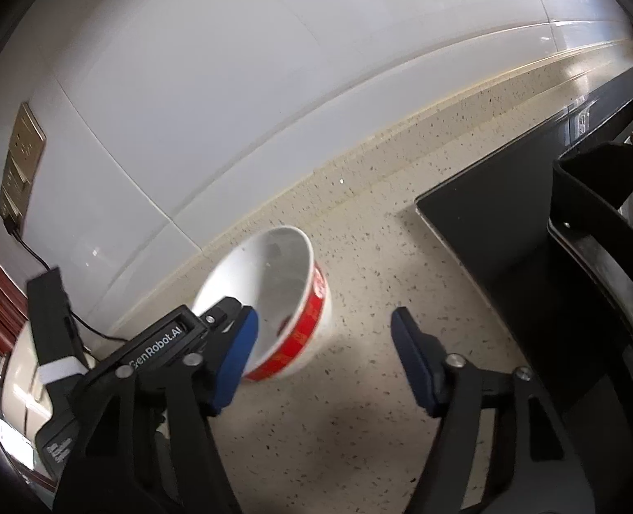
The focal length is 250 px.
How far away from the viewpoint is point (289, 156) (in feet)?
0.752

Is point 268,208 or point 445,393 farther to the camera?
point 268,208

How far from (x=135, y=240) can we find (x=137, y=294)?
0.108 m

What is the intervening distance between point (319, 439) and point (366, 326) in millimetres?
78

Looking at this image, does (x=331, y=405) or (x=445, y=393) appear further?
(x=331, y=405)

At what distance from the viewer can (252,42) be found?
6.02 inches

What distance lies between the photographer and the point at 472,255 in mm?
134

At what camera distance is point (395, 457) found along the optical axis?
0.091 meters

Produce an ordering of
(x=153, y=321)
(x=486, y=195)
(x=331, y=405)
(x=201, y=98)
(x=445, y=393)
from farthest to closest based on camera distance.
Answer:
(x=153, y=321) > (x=201, y=98) > (x=486, y=195) > (x=331, y=405) > (x=445, y=393)

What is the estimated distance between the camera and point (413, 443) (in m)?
0.092

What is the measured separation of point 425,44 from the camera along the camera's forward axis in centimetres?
16.0

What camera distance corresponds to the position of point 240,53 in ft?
0.521

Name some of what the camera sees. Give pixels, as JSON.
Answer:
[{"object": "socket", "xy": [20, 162]}, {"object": "black dish rack", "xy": [546, 269]}, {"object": "red band", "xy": [301, 334]}, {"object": "cream appliance", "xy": [20, 383]}]

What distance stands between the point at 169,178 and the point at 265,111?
122 mm

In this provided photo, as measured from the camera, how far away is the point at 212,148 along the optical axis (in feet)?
0.699

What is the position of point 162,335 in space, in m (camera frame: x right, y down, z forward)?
(-0.071, 0.037, 0.097)

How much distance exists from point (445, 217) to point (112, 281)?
43.6cm

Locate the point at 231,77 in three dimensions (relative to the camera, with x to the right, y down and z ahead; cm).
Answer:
(-7.6, -15.7, 17.2)
